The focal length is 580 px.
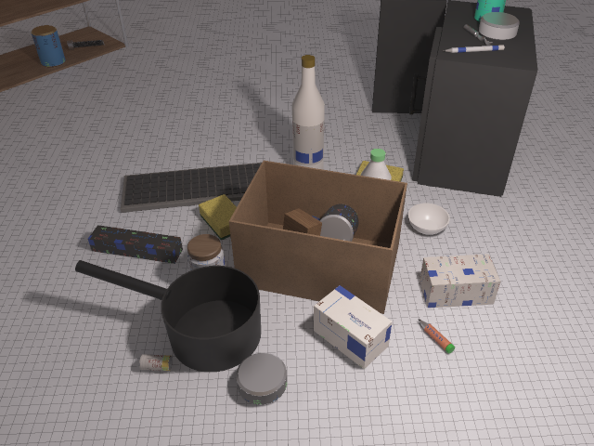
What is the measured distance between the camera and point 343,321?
1.009 m

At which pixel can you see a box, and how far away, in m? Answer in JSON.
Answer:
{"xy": [458, 281], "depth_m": 1.084}

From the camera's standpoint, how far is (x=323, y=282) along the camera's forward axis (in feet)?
3.614

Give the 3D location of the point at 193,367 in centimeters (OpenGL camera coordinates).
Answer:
(-18.0, -25.1, -102.2)

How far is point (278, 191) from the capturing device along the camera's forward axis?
49.11 inches

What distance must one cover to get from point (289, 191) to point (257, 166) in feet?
0.790

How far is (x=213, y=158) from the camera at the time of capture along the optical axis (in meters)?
1.513

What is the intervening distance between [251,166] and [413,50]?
0.541m

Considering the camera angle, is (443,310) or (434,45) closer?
(443,310)

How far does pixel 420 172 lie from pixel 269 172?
1.307ft

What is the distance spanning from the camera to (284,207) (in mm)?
1272

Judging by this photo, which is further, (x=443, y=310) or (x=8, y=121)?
(x=8, y=121)

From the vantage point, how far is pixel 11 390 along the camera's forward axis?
1.004m

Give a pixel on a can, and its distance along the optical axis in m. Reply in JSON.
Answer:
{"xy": [262, 378], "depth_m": 0.969}

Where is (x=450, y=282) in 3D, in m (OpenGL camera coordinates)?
(0.290, -0.111, -1.083)

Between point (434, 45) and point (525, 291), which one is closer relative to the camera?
point (525, 291)

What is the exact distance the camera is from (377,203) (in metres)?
1.193

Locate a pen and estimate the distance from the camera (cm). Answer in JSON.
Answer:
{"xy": [475, 48], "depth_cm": 122.6}

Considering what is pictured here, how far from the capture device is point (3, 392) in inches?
39.44

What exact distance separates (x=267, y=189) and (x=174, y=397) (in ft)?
1.550

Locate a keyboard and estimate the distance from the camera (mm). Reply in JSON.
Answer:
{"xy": [185, 187], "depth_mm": 1394}
